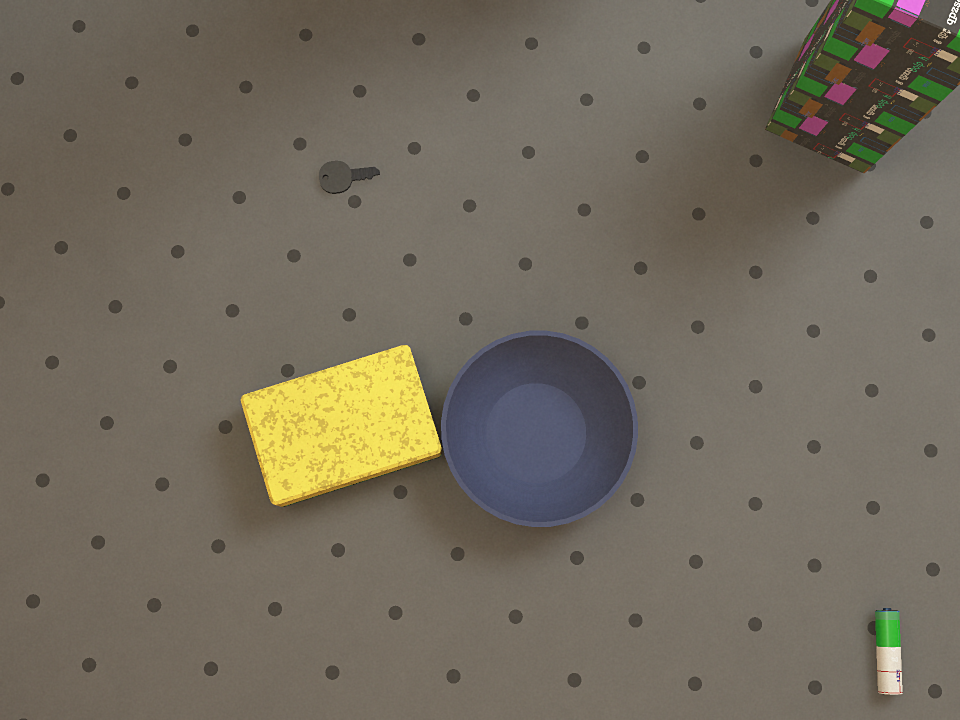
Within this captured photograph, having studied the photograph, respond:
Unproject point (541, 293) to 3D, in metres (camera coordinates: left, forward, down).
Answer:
(-0.039, 0.851, -0.042)

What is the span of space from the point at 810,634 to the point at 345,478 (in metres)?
0.302

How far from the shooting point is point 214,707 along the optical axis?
0.810 meters

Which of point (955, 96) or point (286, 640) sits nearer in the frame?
point (286, 640)

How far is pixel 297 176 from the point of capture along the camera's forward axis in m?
0.859

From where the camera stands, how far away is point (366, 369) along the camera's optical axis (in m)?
0.804

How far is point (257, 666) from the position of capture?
32.03 inches

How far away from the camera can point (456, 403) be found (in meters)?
0.811

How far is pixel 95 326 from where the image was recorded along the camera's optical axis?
0.842 m

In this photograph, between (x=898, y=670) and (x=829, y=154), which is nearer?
(x=898, y=670)

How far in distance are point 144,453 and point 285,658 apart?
0.506 feet

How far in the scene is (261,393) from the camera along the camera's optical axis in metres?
0.801

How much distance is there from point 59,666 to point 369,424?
0.240 meters

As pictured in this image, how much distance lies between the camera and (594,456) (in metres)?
0.826

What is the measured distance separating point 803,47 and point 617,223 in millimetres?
164

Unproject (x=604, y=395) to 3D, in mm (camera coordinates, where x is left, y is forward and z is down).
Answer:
(-77, 823, 22)
